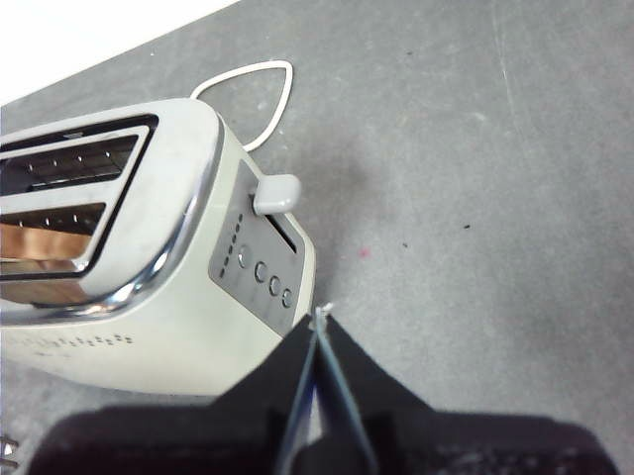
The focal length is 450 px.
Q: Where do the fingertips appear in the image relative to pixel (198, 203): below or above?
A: below
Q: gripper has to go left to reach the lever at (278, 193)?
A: yes
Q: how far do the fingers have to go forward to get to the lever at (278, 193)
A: 15.6 cm
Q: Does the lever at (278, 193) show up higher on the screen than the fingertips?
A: yes
